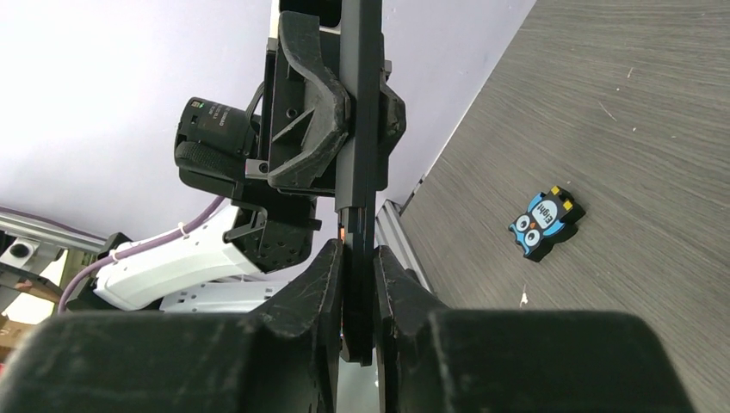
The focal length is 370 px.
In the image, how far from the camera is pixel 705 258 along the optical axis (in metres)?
0.254

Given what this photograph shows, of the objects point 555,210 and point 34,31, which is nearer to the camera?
point 555,210

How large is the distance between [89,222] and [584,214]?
2.553 ft

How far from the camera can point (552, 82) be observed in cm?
45.3

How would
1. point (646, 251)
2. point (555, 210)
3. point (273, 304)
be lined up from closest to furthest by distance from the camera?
point (273, 304) → point (646, 251) → point (555, 210)

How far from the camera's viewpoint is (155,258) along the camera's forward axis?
36.5 cm

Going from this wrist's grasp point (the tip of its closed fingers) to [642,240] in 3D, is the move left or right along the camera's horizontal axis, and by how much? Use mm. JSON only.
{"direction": "right", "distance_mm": 223}

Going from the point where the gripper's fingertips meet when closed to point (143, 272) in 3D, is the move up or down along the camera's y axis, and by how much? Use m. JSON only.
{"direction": "down", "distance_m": 0.047}

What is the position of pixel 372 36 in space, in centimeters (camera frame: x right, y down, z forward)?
(0.2, -6.2, 13.4)

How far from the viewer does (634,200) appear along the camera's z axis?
0.312 metres

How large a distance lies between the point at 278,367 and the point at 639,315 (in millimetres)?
322

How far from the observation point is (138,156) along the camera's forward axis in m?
0.625

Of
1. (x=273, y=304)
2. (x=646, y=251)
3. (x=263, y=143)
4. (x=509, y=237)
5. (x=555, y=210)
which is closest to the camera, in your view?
(x=273, y=304)

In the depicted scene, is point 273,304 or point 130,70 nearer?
point 273,304

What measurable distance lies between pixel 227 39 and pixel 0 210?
0.490m

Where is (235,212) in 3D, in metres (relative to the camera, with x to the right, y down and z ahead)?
(-0.123, 0.004, 0.346)

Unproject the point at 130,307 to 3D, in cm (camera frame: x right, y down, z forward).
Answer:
(-25.5, 10.7, 39.7)

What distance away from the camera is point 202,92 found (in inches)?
23.31

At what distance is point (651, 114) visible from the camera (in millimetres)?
326

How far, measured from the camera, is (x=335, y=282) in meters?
0.100

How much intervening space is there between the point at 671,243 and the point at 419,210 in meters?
0.385

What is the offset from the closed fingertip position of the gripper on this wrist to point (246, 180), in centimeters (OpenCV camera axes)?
(-9.2, -3.9, 14.4)

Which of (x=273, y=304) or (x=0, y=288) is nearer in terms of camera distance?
(x=273, y=304)

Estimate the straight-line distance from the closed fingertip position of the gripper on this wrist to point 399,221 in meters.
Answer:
0.535

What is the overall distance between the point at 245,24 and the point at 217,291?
0.393m

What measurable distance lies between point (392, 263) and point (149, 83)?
61.3cm

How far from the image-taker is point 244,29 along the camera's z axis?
55.9 cm
